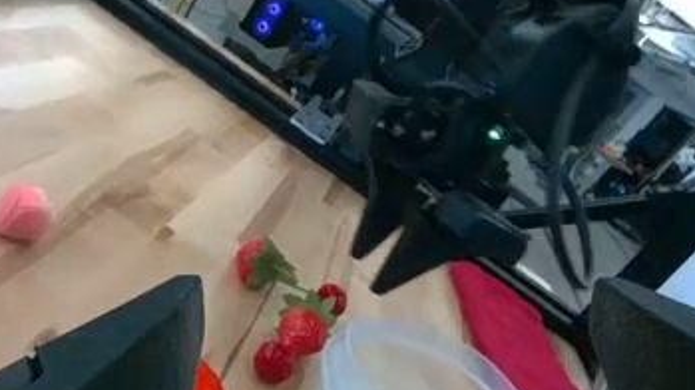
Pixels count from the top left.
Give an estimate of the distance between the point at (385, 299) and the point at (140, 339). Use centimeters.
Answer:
about 54.5 centimetres
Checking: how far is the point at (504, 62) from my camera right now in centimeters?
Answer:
about 36.4 centimetres
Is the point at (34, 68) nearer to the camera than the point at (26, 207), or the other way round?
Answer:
the point at (26, 207)
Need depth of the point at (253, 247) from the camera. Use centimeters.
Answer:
about 49.8 centimetres
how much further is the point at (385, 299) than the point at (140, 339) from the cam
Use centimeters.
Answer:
about 53.5 centimetres
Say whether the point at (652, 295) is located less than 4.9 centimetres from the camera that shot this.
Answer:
no
